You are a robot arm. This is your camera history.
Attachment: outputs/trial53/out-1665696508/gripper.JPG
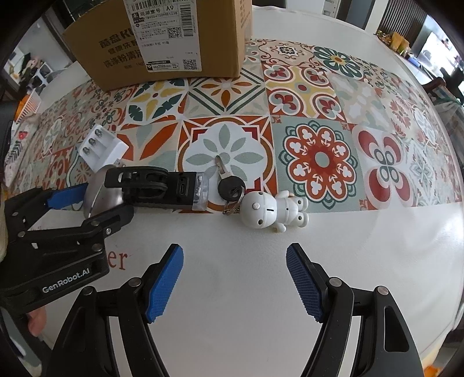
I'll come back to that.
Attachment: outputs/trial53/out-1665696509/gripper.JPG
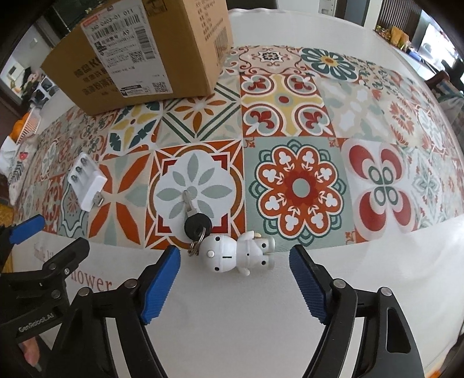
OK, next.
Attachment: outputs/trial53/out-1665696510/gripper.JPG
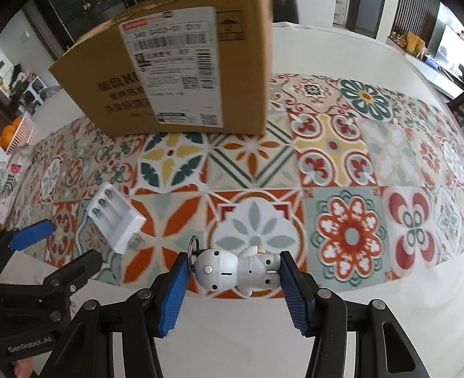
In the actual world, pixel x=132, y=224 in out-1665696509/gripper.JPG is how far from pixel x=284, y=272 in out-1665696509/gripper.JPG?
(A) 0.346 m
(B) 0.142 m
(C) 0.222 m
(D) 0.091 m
B
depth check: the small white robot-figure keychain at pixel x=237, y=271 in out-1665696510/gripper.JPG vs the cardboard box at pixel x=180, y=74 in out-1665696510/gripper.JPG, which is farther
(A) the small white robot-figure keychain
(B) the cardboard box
B
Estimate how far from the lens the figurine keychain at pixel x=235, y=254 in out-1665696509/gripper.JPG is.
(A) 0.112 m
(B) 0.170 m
A
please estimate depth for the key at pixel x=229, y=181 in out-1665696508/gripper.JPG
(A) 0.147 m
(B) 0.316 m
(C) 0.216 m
A
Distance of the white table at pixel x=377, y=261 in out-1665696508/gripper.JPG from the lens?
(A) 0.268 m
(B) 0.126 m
B
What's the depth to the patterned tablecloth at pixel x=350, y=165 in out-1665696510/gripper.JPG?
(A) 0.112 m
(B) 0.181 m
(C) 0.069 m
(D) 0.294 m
B
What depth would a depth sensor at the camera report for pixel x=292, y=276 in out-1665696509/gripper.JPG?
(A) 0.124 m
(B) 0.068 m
A
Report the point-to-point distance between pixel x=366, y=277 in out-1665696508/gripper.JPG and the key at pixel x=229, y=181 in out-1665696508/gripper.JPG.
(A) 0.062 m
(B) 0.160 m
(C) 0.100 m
B
